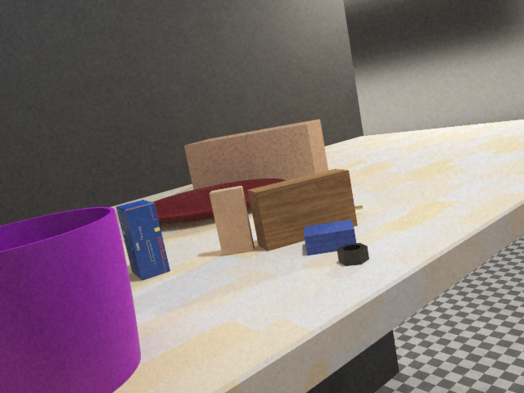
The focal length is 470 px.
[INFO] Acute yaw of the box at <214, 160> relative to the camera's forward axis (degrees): 69
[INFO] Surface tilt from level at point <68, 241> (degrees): 89
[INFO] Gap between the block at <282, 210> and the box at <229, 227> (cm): 0.6
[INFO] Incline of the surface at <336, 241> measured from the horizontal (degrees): 90
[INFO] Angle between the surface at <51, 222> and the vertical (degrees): 1
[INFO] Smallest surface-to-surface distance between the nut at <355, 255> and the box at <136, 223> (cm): 14.8
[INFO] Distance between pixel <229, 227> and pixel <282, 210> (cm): 4.9
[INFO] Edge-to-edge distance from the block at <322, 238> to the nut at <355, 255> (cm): 1.8
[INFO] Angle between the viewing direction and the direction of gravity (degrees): 80
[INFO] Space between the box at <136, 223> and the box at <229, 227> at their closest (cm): 4.7
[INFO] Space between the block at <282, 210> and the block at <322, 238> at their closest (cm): 1.2
